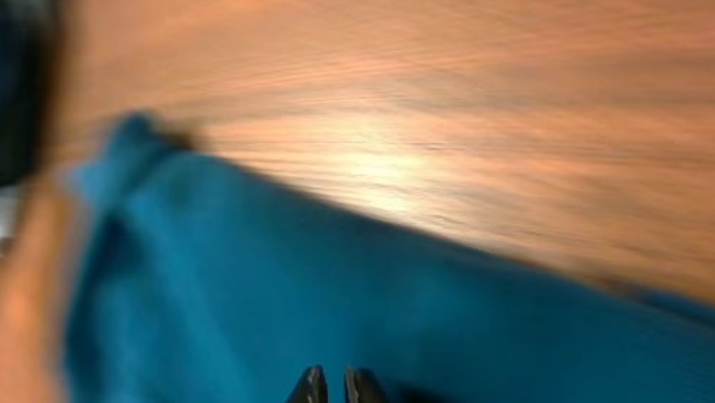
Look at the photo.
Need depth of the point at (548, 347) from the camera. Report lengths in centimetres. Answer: About 10.2 centimetres.
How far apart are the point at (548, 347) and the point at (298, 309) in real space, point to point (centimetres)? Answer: About 7.5 centimetres.
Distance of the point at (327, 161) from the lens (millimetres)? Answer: About 166 millimetres.
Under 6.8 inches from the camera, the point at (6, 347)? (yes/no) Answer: No.
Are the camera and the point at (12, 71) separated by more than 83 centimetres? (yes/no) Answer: No.
